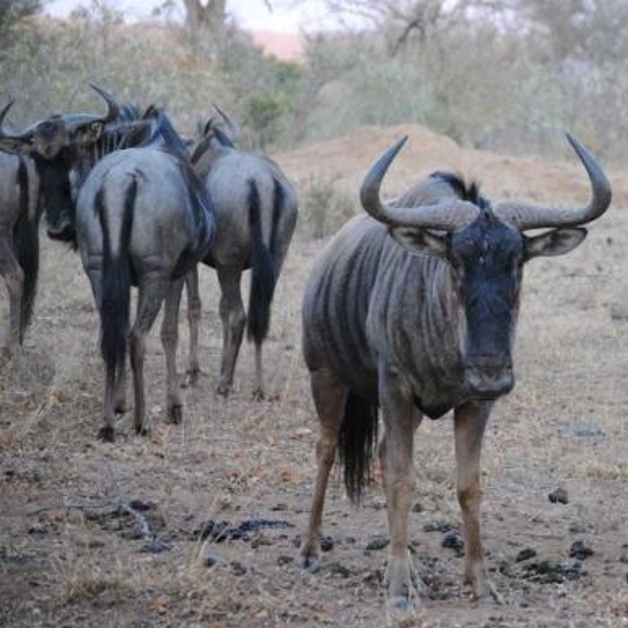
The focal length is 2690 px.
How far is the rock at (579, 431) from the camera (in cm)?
1476.6
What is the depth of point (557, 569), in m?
10.10
